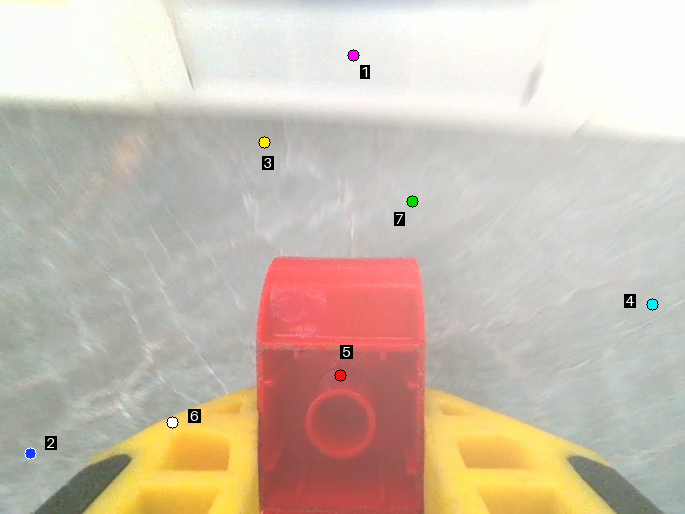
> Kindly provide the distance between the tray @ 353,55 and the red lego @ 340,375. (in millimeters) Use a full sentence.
The estimated distance from the red lego @ 340,375 to the tray @ 353,55 is 76 mm.
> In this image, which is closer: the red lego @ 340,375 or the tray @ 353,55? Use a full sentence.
The nearer to the camera, of the red lego @ 340,375 and the tray @ 353,55, is the red lego.
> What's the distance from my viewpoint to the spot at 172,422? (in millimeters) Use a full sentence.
The picture puts the spot at 172,422 at a depth of 73 mm.
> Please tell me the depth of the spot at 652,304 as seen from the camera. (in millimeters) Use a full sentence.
The picture puts the spot at 652,304 at a depth of 127 mm.
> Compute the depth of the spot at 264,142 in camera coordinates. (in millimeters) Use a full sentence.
The camera's distance to the spot at 264,142 comes out to 148 mm.
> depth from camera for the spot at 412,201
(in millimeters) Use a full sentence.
Measured from the camera, the spot at 412,201 is 139 mm away.
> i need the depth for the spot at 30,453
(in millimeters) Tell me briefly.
The depth at the spot at 30,453 is 153 mm.
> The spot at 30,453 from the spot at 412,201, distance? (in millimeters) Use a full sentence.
The 3D distance between the spot at 30,453 and the spot at 412,201 comes to 166 mm.
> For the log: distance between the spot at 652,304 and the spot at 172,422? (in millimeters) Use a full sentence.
From the spot at 652,304 to the spot at 172,422 it is 137 mm.
